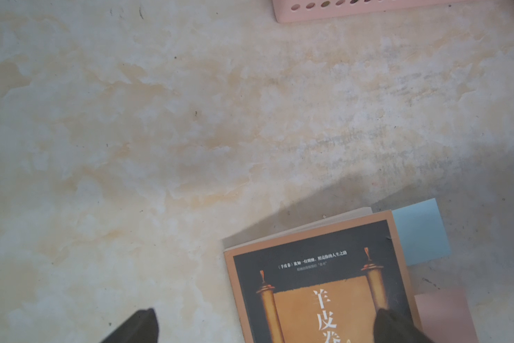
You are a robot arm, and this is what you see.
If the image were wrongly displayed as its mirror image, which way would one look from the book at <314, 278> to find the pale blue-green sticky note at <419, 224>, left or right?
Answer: left
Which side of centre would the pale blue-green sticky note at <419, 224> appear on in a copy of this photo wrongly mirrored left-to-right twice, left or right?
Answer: right
